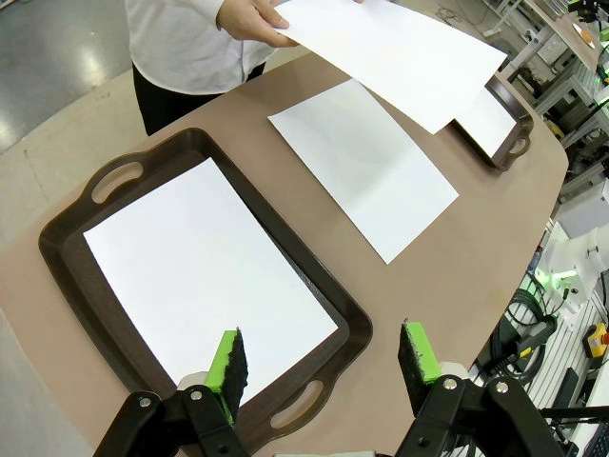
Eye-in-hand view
Operator: Which one is deeper in the image, the white paper seen at (379, 176) or the handle cutout seen at (127, 171)?
Robot: the white paper
Operator: Figure out the length of the white paper seen at (379, 176). Report lengths in centimeters. No need to be exact.
Robot: 29 centimetres
